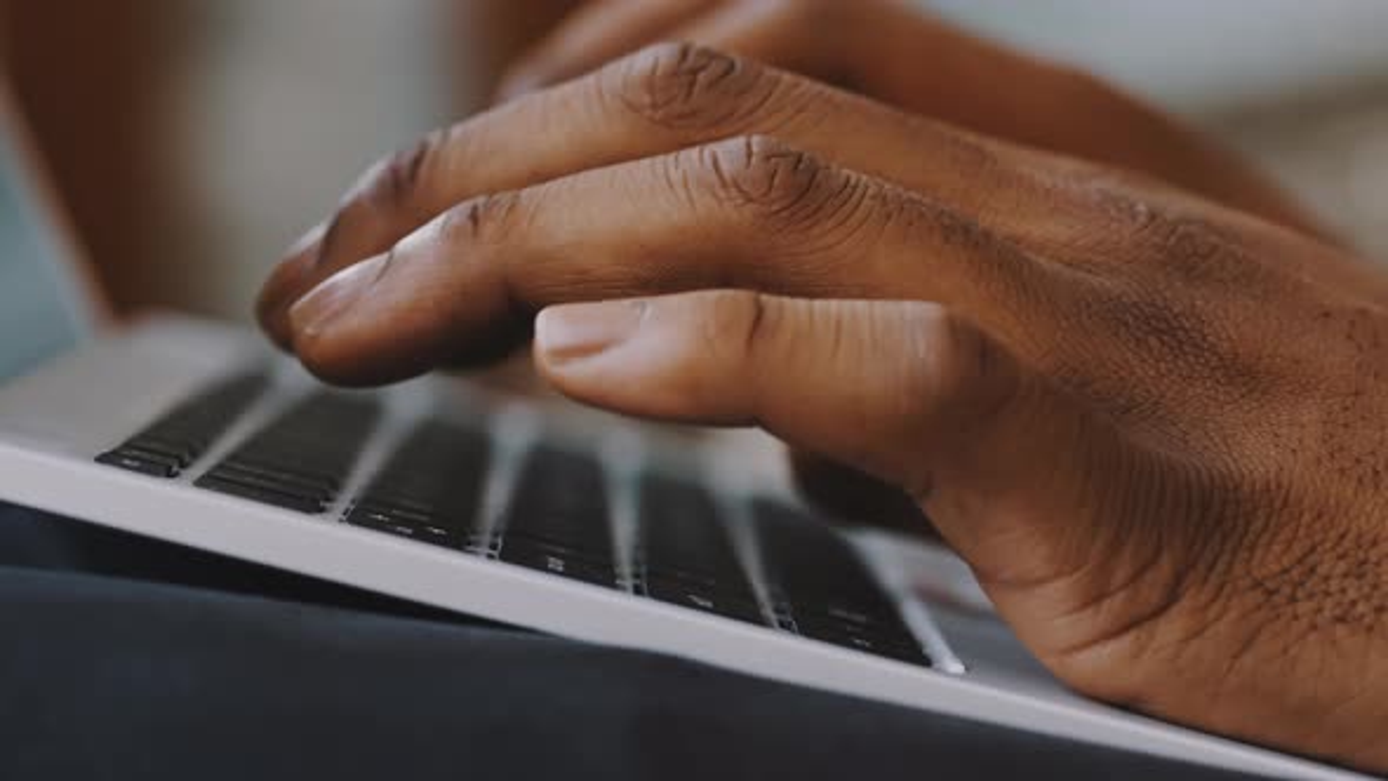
Operator: What's the depth to the laptop keyboard at pixel (535, 516) (centimeters)?
Robot: 27 centimeters.
Operator: Identify the one closer to the camera: pixel (951, 59) or pixel (1259, 438).
Robot: Pixel (1259, 438).
Operator: Tell me the distance between pixel (951, 59) and the laptop keyboard at pixel (535, 516). Measure in centimeters.
Robot: 11 centimeters.
Operator: Camera-to-pixel (1165, 528) range (centimeters)?
Robot: 23 centimeters.
Operator: please estimate depth for pixel (1149, 652)
Measure in centimeters.
Robot: 22 centimeters.
Operator: Length of the straight line joining pixel (1259, 438) and pixel (1165, 528) (centimeters)?
Robot: 2 centimeters.
